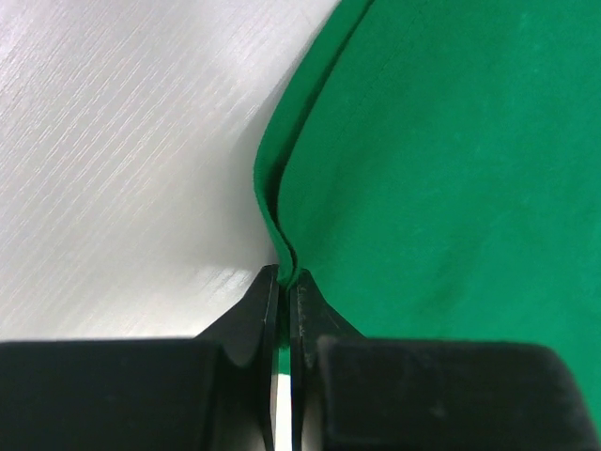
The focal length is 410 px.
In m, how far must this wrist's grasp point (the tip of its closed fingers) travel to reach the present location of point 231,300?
0.023

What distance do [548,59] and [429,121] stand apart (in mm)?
48

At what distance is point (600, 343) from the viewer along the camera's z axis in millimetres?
232

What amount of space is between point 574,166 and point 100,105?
17.8 centimetres

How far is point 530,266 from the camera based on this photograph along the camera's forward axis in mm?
188

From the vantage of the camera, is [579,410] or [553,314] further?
[553,314]

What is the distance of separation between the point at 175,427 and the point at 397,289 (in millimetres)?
144

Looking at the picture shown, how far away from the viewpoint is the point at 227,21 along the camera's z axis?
112 mm

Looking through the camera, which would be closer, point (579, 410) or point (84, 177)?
point (579, 410)

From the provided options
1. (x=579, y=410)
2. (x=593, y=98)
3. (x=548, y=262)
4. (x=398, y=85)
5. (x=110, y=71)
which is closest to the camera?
(x=579, y=410)

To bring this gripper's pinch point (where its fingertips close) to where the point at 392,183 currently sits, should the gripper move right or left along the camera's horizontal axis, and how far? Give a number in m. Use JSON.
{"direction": "right", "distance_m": 0.041}

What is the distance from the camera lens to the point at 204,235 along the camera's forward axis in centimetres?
14.0

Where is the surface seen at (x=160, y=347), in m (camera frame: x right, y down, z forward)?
(-0.012, 0.010, 0.033)

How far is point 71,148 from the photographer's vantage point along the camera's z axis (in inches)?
4.54

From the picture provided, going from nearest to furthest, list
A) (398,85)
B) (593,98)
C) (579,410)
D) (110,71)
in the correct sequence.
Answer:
(579,410), (110,71), (398,85), (593,98)

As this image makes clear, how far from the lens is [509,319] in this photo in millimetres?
199

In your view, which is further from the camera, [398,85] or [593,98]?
[593,98]

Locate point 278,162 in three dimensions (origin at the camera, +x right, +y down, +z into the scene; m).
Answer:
(-0.007, -0.021, 0.134)

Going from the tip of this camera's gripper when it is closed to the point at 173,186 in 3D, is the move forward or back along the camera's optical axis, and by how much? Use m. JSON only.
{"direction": "back", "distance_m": 0.020}

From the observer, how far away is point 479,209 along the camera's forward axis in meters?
0.164

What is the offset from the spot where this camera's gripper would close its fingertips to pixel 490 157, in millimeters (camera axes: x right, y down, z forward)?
(79, -44, 6)

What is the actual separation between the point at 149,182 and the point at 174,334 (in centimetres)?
6.2

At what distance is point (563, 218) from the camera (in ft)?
0.591

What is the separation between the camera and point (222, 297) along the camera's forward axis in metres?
0.154

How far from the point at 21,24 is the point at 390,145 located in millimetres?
112

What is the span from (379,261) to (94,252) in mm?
103

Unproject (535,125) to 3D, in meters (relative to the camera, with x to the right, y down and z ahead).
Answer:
(0.089, -0.038, 0.154)
